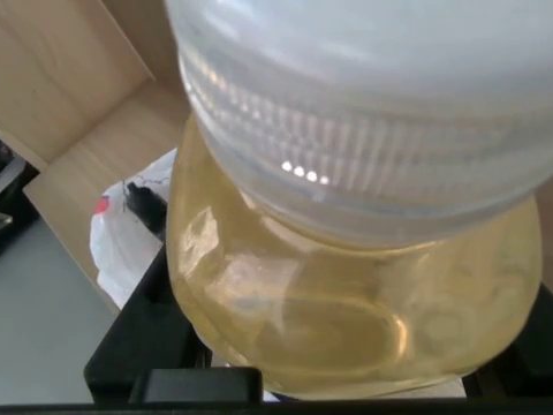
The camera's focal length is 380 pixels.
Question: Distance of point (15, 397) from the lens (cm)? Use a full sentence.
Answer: The depth of point (15, 397) is 117.1 cm.

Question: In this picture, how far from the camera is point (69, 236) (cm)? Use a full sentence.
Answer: The distance between the lens and point (69, 236) is 61.2 cm.

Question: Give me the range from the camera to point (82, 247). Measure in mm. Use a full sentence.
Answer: In camera coordinates, point (82, 247) has a depth of 589 mm.

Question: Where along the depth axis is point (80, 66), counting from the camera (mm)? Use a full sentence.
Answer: The camera is separated from point (80, 66) by 692 mm.

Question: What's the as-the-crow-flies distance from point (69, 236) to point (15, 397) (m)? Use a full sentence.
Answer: The direct distance between point (69, 236) and point (15, 397) works out to 0.908 m.

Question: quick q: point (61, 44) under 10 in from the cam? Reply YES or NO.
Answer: NO

